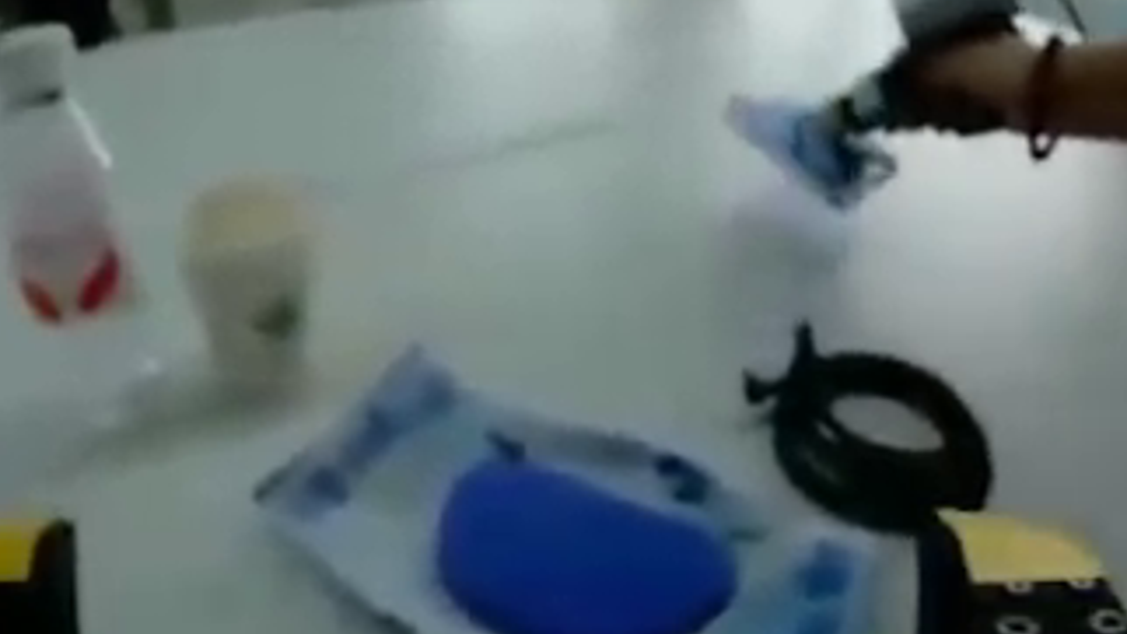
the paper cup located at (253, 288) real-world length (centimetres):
9.6
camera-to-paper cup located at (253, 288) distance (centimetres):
29.8
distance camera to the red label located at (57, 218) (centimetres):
24.9
